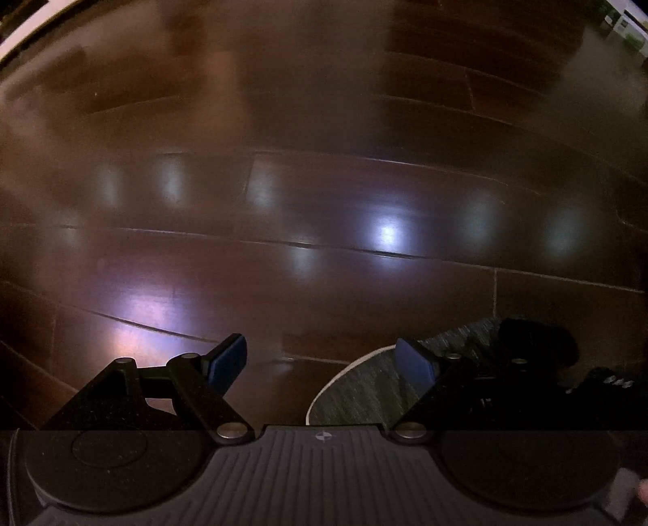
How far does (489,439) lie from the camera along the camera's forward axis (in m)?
0.054

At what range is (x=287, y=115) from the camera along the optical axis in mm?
308

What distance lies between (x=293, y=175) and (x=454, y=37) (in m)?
0.405

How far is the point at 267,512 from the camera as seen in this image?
0.128 feet

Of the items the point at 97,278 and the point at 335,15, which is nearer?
the point at 97,278

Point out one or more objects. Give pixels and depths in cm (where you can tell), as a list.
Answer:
- dark glossy wooden floor (283, 202): 28.1 cm
- black shoe (538, 340)

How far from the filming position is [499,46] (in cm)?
36.3

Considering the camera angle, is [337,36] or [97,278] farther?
[337,36]

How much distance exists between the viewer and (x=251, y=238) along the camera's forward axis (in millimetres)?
273

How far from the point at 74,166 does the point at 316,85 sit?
0.358 metres

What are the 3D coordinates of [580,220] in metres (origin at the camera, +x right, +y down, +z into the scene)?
(0.325, -0.071, 0.277)

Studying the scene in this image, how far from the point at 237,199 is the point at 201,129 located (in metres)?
0.116

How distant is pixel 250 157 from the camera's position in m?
0.294

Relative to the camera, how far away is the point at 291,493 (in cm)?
4.4

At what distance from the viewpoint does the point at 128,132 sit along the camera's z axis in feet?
1.024

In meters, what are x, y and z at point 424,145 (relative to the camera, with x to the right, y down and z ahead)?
(0.109, -0.142, 0.297)

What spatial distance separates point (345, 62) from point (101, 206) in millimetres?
361
